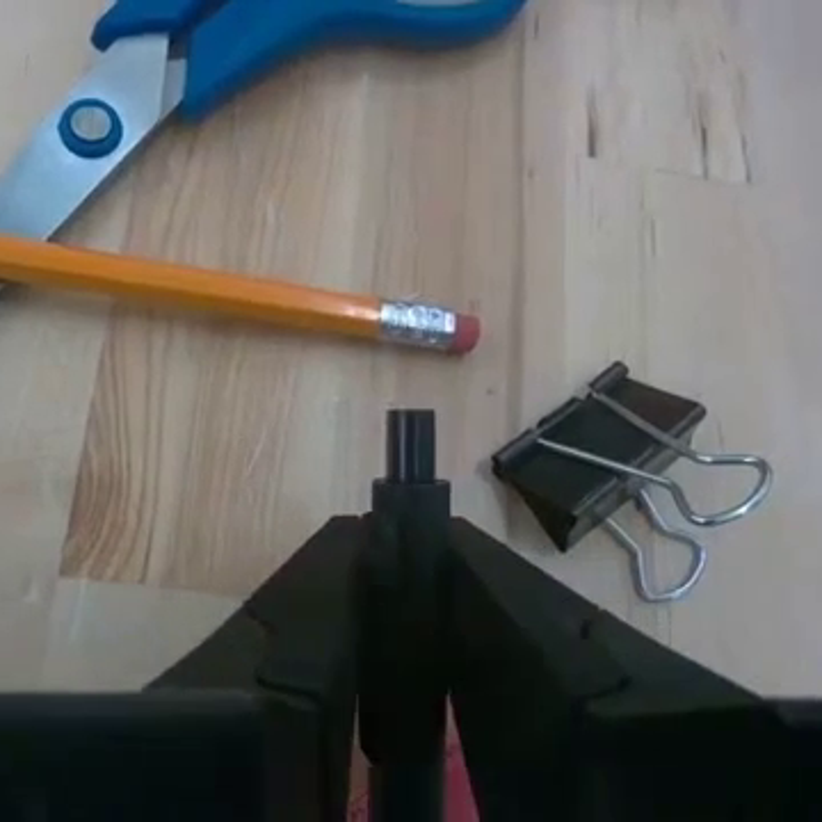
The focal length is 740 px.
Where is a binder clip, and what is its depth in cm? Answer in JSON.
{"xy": [585, 464], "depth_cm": 12.9}
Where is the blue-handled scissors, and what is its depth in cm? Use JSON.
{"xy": [190, 49], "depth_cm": 14.2}
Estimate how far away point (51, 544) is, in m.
0.125
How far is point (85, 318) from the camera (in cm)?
13.6
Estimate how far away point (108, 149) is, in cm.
13.7
